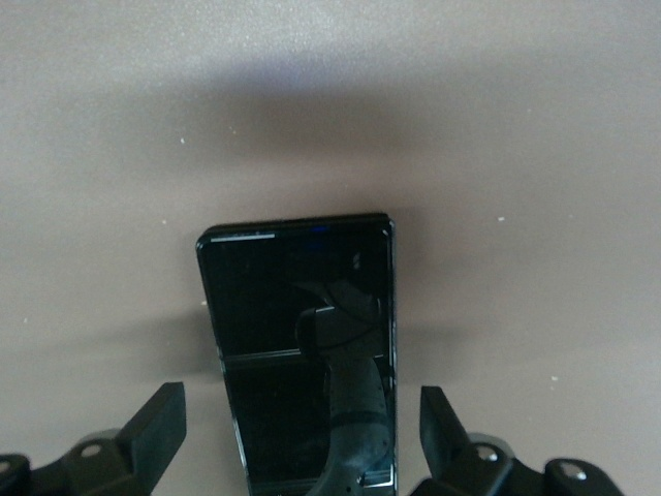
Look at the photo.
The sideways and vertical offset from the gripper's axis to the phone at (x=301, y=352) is zero centimetres to the left and two centimetres up.
